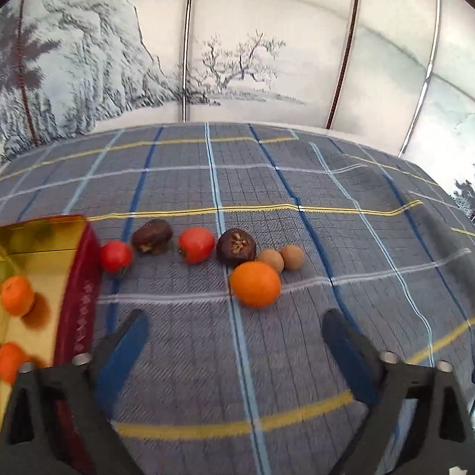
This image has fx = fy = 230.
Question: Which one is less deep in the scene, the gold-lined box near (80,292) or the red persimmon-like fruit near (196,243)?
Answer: the gold-lined box

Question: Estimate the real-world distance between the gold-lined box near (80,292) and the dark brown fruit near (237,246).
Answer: 138 millimeters

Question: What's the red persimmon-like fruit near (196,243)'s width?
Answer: 33 millimeters

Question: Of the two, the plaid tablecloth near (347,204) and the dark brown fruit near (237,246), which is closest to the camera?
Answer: the dark brown fruit

